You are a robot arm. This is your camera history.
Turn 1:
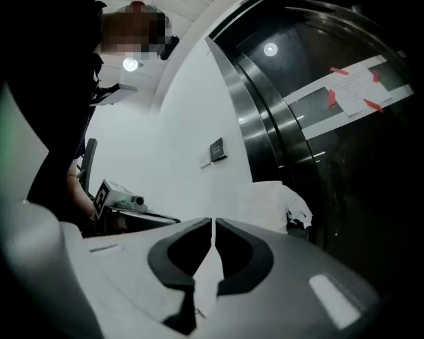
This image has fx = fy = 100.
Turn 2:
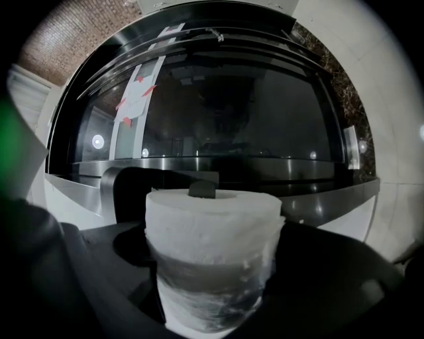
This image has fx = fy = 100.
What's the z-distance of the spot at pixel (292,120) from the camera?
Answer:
~36 centimetres
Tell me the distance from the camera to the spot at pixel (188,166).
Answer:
~37 centimetres
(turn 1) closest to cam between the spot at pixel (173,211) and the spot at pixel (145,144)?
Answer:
The spot at pixel (173,211)
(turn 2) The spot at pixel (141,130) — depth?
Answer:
~40 centimetres
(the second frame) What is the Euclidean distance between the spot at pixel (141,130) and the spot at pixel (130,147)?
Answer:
~10 centimetres
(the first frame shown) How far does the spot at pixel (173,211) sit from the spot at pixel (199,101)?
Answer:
~89 centimetres
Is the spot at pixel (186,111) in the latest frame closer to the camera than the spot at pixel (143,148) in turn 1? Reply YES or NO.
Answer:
YES
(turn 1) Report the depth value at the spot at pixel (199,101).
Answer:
~66 centimetres
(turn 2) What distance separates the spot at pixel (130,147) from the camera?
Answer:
~40 centimetres
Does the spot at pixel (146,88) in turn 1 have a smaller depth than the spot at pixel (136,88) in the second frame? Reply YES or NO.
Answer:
NO
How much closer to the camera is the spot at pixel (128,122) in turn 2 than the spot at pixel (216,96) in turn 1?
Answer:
11 centimetres
